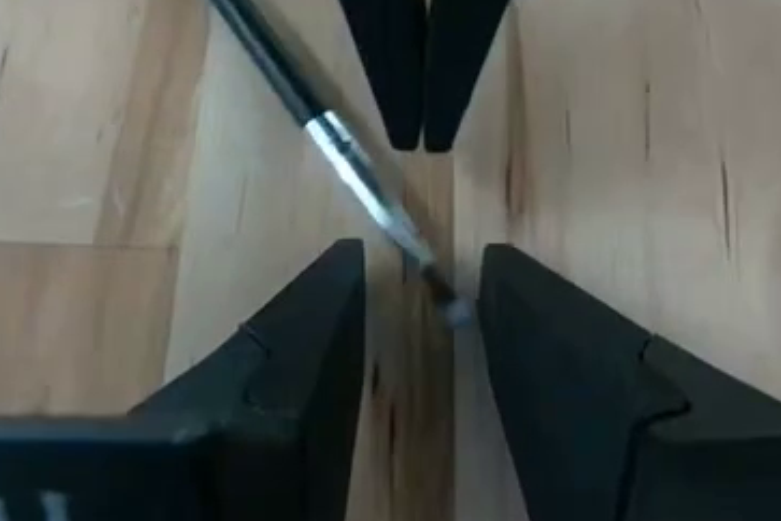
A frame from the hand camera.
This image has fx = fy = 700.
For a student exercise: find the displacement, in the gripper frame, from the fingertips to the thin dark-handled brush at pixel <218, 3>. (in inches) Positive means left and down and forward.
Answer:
[1.5, -1.5, 1.3]
